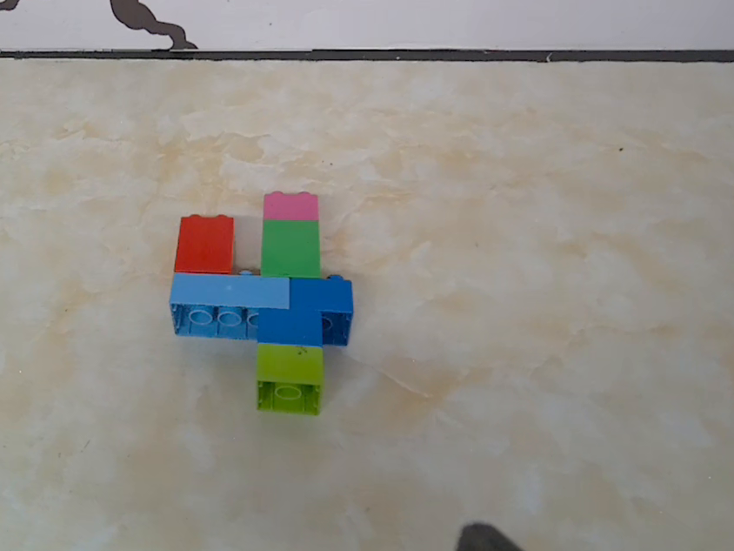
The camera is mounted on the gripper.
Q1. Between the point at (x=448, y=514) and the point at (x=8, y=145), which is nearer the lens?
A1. The point at (x=448, y=514) is nearer.

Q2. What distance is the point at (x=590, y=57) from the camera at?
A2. I'd say 0.552 meters.

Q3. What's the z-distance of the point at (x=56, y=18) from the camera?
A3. About 0.472 meters from the camera.

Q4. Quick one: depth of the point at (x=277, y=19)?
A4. Maybe 0.502 meters.

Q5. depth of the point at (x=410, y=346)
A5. The camera is 0.344 meters from the point at (x=410, y=346).

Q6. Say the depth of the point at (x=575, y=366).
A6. It's roughly 0.354 meters from the lens.

